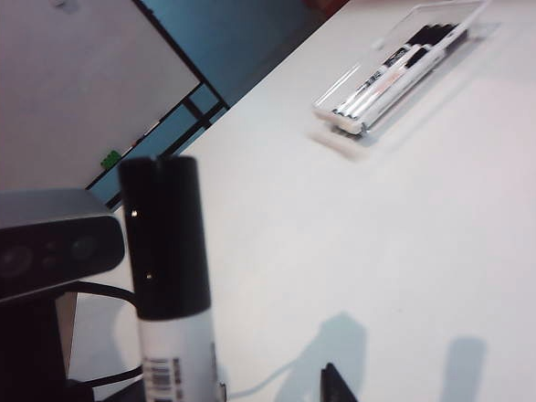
- how far left-right is the marker at (194, 387) relative to the hand
[inches]
= left: 0.3
